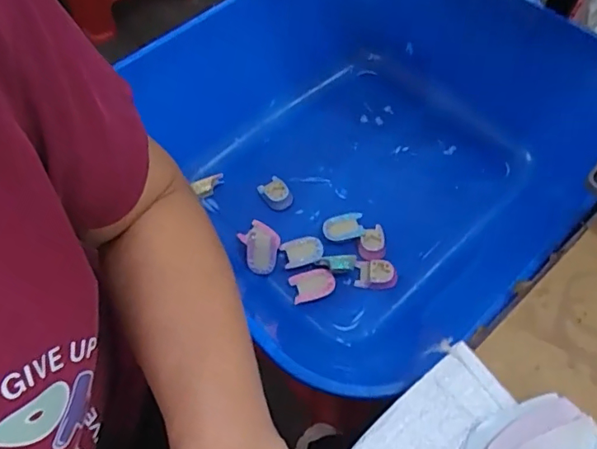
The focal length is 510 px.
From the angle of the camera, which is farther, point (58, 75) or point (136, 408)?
point (136, 408)

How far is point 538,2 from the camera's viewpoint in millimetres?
712

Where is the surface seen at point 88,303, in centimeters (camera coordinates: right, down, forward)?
(-10.0, 3.8, 24.4)

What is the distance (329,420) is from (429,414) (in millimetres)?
252

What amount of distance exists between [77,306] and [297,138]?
60.7 centimetres

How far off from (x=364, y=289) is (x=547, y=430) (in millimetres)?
333

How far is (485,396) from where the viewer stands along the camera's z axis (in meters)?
0.38

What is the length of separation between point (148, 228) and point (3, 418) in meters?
0.13

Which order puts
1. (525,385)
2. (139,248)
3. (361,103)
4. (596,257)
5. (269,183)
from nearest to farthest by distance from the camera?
(139,248)
(525,385)
(596,257)
(269,183)
(361,103)

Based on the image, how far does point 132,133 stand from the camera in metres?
0.29

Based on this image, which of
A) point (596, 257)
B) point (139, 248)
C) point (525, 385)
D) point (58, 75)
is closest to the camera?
point (58, 75)

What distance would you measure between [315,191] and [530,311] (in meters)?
0.39

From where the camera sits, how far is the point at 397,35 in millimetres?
839

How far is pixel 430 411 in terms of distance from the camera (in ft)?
1.23

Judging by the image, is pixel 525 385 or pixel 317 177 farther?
pixel 317 177

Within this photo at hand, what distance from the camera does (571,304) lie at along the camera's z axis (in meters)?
0.41

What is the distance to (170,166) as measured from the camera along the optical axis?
34.0 cm

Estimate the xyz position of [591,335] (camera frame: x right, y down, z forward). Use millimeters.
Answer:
(232, 88, 404)

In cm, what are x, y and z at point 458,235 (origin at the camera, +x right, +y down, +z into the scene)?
(23.0, 1.6, 73.3)

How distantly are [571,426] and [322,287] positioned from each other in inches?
13.81

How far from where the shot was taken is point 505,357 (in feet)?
1.30

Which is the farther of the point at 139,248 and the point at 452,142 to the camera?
the point at 452,142

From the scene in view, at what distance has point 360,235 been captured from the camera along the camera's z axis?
686 mm
